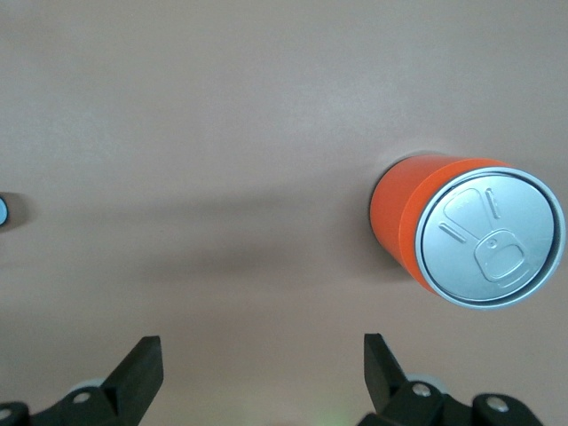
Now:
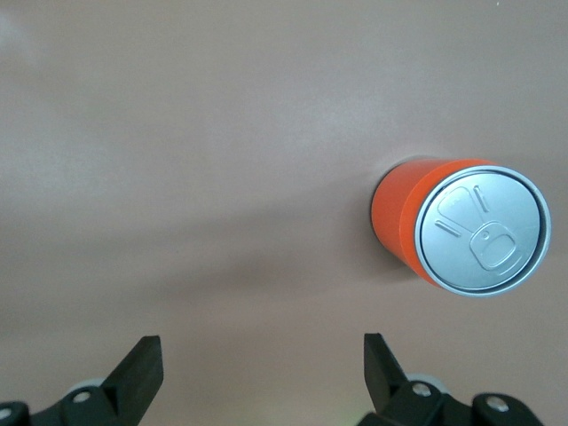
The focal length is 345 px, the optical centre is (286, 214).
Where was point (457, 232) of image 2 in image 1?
[462, 238]
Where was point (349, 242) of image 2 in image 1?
[344, 237]
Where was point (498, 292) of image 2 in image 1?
[499, 305]
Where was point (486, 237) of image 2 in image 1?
[493, 246]
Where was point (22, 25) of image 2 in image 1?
out of view
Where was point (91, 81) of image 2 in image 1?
[80, 41]
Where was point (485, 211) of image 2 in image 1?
[496, 217]
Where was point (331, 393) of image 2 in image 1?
[313, 390]
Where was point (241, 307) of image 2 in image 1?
[226, 295]
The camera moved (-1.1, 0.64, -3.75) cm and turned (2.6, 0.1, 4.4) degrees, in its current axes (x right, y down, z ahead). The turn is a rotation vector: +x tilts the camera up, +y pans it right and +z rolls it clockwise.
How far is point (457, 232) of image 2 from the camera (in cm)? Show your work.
In image 1: (462, 238)
Lens distortion: small
Without the rotation = (462, 238) rotated by (-2.6, -0.1, -4.4) degrees = (464, 240)
Parallax in y = 240 − 232 = 8 px, too small to triangulate
Depth ≈ 41.6 cm
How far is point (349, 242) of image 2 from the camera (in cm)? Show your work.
In image 1: (344, 237)
Lens distortion: small
Without the rotation = (344, 237) rotated by (-2.6, -0.1, -4.4) degrees = (346, 248)
Parallax in y = 248 − 242 = 6 px, too small to triangulate
Depth ≈ 63.0 cm
